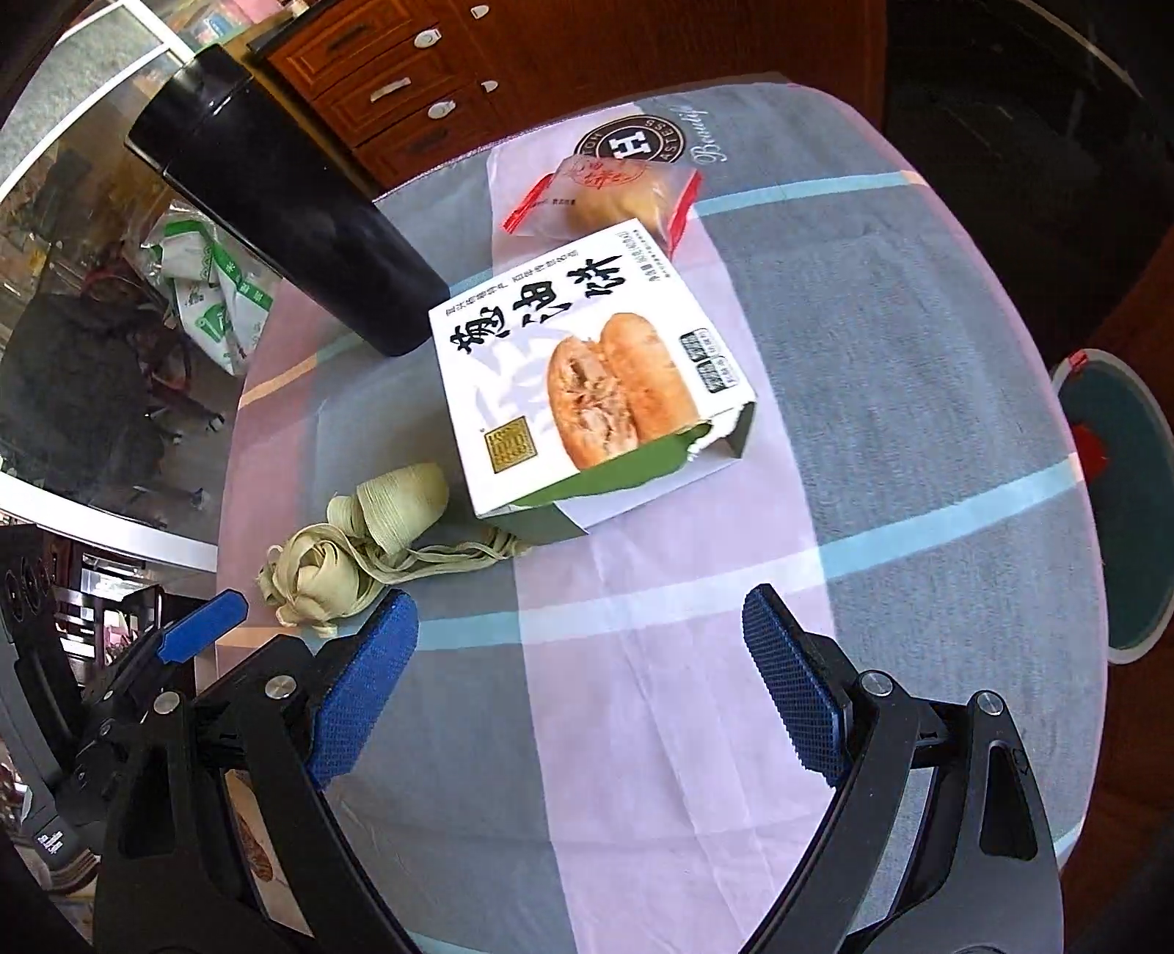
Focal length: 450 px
The tall black flask at 293,219 appears at a camera distance of 16.0 cm.
To fit around the torn green-and-white pastry box at 587,382, the fingers should spread 9.4 cm.
Looking at the bagged bun at 613,187 and the torn green-and-white pastry box at 587,382, the one further back is the bagged bun.
The 3D distance between the tall black flask at 293,219 and the bagged bun at 613,187 comes to 16.8 cm.
